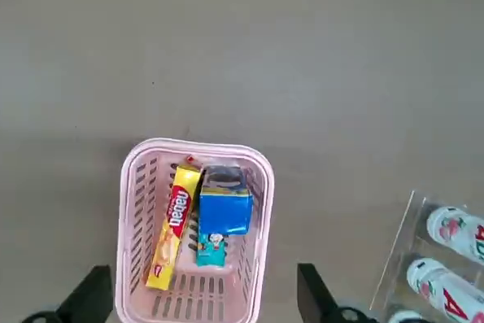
Prompt: Along the line the hand is pointing, how far ahead of the fingertips does the blue packet at pixel (226, 202) lie (centimetres)?
Response: 23.3 cm more.

Prompt: Which side of the fingers is the blue packet at pixel (226, 202) on, and how far over (centimetres)?
Response: My estimate is 1.0 cm to the right.

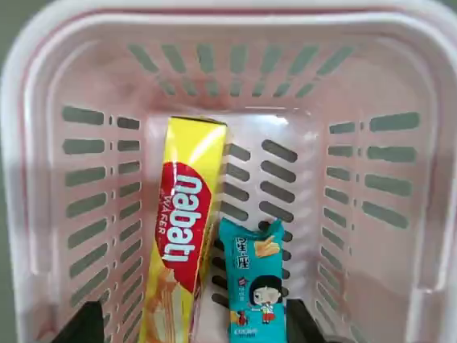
Prompt: Along the line the hand is pointing, how far ahead of the fingertips does the small teal packet at pixel (255, 286) lie (centimetres)?
Response: 9.9 cm more.

Prompt: Which side of the fingers is the flat yellow packet at pixel (178, 264) on, and how far over (centimetres)?
Response: My estimate is 1.4 cm to the left.

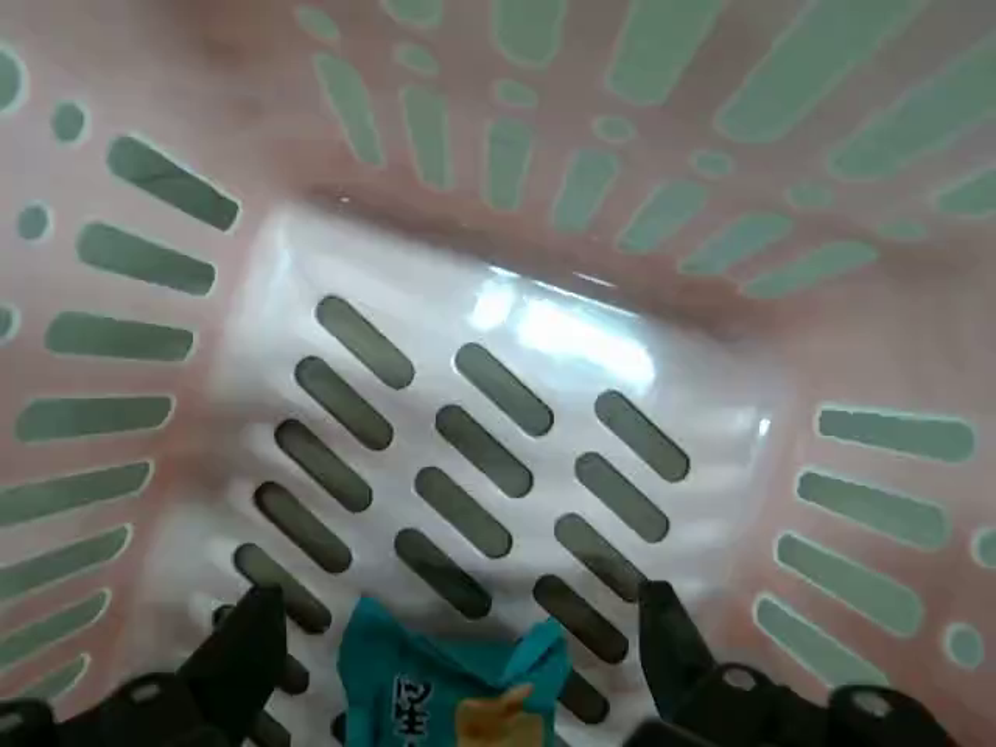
Prompt: Along the line the hand is pointing, how far ahead of the fingertips does the pink basket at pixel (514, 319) lie (centimetres)?
Response: 2.2 cm more.

Prompt: Which side of the fingers is the teal packet on, and how far over (centimetres)?
Response: My estimate is 0.2 cm to the left.

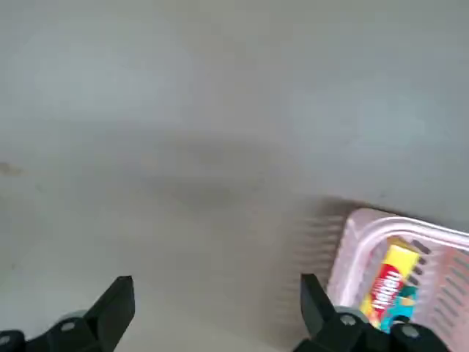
Prompt: Along the line the hand is pointing, how far ahead of the fingertips does the teal packet at pixel (400, 307) lie (centimetres)?
Response: 25.2 cm more.

Prompt: Which side of the fingers is the teal packet at pixel (400, 307) on, and how far over (centimetres)?
Response: My estimate is 25.7 cm to the right.

